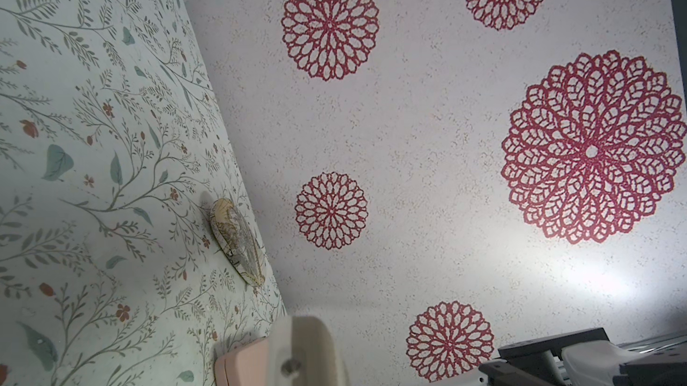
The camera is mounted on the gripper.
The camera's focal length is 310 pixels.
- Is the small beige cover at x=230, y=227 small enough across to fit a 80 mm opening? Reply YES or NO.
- YES
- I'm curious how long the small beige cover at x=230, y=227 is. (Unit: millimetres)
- 148 mm
